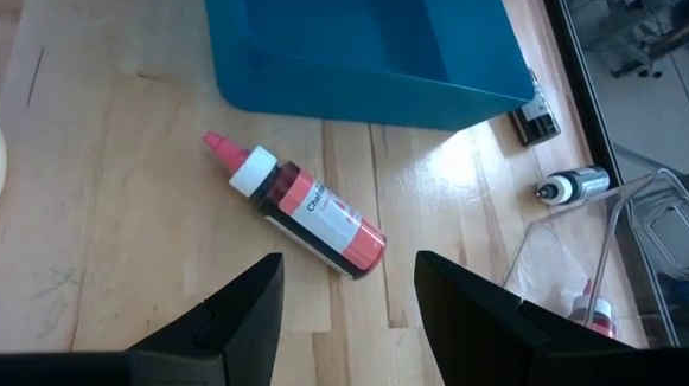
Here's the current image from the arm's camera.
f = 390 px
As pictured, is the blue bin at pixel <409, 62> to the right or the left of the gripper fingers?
right
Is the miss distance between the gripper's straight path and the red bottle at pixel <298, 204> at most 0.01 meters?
no
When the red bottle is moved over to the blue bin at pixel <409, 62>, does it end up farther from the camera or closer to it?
farther
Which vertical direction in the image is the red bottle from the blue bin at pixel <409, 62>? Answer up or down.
down
